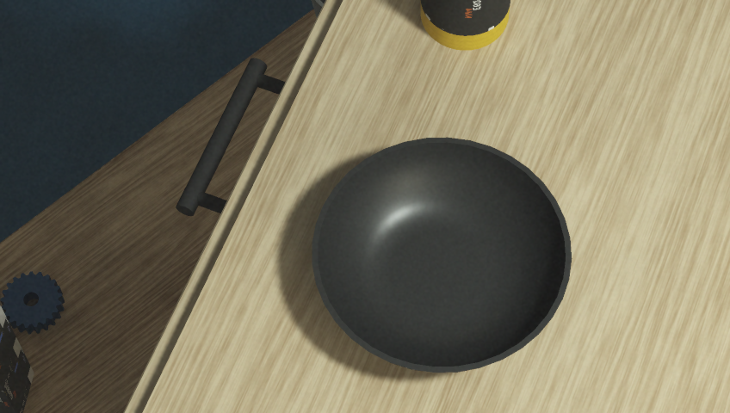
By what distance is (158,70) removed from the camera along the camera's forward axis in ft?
7.231

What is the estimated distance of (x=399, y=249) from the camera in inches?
36.53

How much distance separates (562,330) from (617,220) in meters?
0.069

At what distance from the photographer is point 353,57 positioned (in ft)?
3.229

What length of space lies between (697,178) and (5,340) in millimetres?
501

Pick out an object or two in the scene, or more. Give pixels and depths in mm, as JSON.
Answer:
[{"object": "bowl", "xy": [442, 255], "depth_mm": 926}]

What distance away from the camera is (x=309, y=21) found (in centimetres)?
142.5

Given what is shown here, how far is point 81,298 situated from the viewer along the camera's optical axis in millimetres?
1322

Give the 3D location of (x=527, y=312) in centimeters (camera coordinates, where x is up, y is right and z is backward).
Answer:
(-5.3, 8.0, -90.0)

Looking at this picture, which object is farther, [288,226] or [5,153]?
[5,153]

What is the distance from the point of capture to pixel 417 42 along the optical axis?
988 mm

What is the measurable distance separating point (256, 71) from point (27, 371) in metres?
0.359

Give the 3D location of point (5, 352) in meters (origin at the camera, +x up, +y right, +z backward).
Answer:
(-0.098, -0.241, -1.216)

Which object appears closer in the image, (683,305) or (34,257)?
(683,305)

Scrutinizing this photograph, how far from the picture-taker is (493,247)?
0.927 m

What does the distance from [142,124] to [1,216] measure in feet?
0.655

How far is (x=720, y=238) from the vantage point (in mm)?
932

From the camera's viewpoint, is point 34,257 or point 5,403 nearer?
point 5,403
